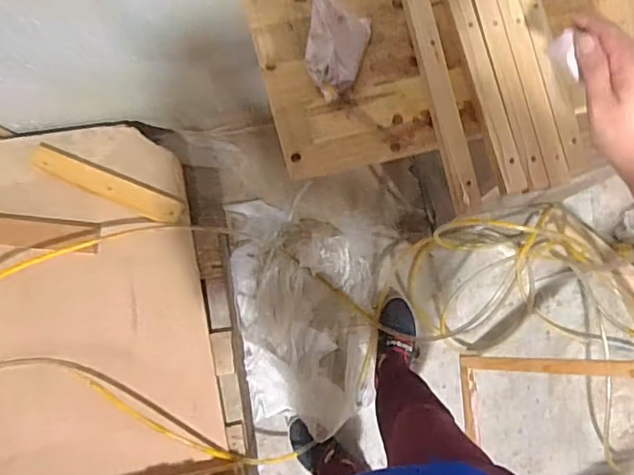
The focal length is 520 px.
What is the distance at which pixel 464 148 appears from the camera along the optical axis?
0.459m

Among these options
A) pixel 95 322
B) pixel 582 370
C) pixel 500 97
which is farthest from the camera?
pixel 95 322

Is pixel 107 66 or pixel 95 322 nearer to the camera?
pixel 107 66

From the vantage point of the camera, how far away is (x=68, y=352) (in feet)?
3.820

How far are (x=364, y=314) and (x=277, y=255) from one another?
253mm

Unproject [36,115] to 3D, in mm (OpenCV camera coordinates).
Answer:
(-560, -250, 1219)

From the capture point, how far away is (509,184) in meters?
0.458

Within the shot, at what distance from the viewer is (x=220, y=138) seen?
1345 mm

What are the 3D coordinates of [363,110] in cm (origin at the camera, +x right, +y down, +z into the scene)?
(4.7, -11.9, 49.5)

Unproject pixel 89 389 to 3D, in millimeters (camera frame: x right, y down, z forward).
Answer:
(-443, 309, 1150)

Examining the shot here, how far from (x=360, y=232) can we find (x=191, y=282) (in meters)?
0.396

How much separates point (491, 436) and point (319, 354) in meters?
0.461

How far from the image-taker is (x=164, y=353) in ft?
3.814

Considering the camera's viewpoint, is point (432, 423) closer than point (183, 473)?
Yes

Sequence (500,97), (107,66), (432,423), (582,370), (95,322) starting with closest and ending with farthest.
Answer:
(500,97) < (432,423) < (582,370) < (107,66) < (95,322)

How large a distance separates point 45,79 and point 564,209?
113.8 centimetres

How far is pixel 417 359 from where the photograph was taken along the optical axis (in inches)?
47.65

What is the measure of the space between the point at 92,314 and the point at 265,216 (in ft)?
1.361

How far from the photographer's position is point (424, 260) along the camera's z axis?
1.276 metres

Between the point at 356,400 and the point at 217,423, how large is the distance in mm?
304

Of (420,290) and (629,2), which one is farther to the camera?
(420,290)

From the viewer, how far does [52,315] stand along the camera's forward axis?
3.865 feet

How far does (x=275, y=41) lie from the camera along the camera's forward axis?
0.507 m
